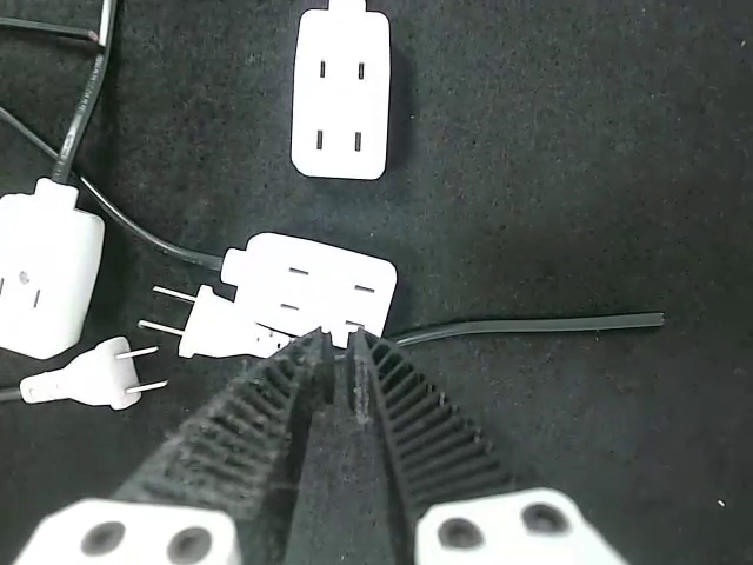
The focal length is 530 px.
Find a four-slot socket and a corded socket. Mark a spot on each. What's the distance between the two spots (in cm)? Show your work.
Four-slot socket: pixel (340, 94), depth ≈ 16.4 cm
Corded socket: pixel (41, 281), depth ≈ 17.2 cm
Gap across the image ≈ 11.2 cm
Depth gap = 17.2 − 16.4 = 0.8 cm
Total distance = √(gap across the image² + depth gap²) = √(11.2² + 0.8²) = 11.2 cm
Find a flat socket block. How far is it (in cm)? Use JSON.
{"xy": [315, 288], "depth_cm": 17.1}
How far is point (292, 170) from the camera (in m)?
0.184
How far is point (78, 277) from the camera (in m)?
0.176
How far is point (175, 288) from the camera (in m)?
0.189
